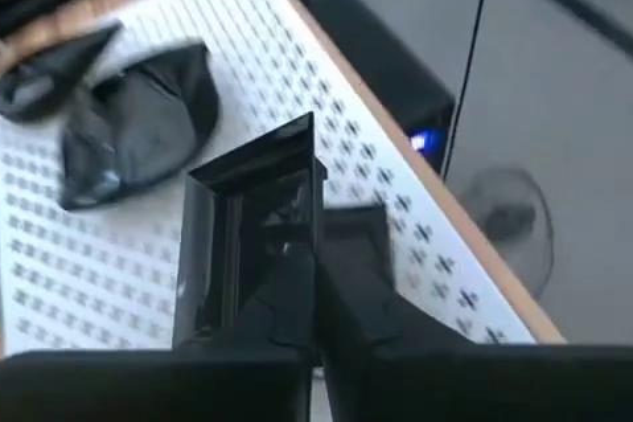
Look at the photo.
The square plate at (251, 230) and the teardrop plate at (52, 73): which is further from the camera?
The teardrop plate.
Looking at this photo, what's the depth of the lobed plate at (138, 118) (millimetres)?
222 mm or so.
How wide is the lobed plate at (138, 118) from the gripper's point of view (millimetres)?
88 mm
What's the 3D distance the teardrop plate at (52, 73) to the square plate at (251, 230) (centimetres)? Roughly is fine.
Straight line: 20 cm.
